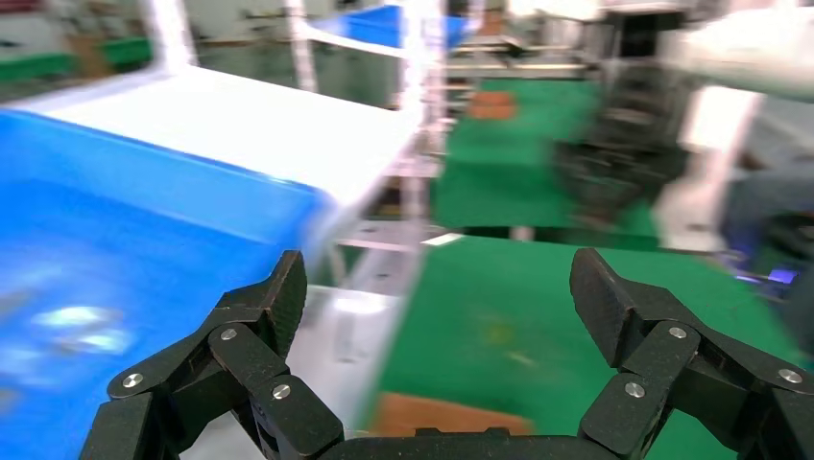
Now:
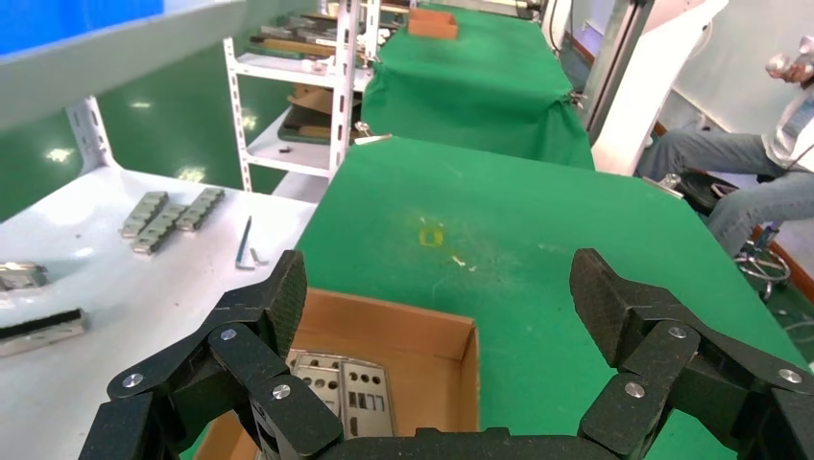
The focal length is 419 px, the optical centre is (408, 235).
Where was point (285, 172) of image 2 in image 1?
[369, 243]
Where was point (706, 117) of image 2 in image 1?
[808, 147]
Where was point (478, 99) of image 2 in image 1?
[540, 176]
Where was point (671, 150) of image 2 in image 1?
[760, 195]
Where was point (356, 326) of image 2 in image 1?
[437, 423]
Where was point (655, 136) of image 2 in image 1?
[746, 173]
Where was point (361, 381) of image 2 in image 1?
out of view
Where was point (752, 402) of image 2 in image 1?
on the gripper
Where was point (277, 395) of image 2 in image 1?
on the gripper
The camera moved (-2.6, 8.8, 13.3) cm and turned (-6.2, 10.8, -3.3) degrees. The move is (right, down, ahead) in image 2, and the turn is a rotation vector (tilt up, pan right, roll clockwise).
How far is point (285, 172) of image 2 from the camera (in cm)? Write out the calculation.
Same point in image 1: (369, 243)
Lens distortion: small
With the camera's turn undone = (369, 243) rotated by (6.2, -10.8, 3.3) degrees = (287, 192)
Disparity in y = 192 − 172 = 20 px
Pixels from centre = 192 − 235 = -43 px
Depth = (focal length × move down − pixels from centre × move ahead) / disparity = (419 × 8.8 − (-43) × 13.3) / 20 = (3687.2 − (-571.9)) / 20 = 4259.1 / 20 = 213.0 cm
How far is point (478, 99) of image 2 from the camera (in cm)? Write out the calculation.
Same point in image 1: (540, 176)
Lens distortion: small
With the camera's turn undone = (540, 176) rotated by (6.2, -10.8, 3.3) degrees = (463, 138)
Disparity in y = 138 − 99 = 39 px
Pixels from centre = 138 − 235 = -97 px
Depth = (focal length × move down − pixels from centre × move ahead) / disparity = (419 × 8.8 − (-97) × 13.3) / 39 = (3687.2 − (-1290.1)) / 39 = 4977.3 / 39 = 127.6 cm
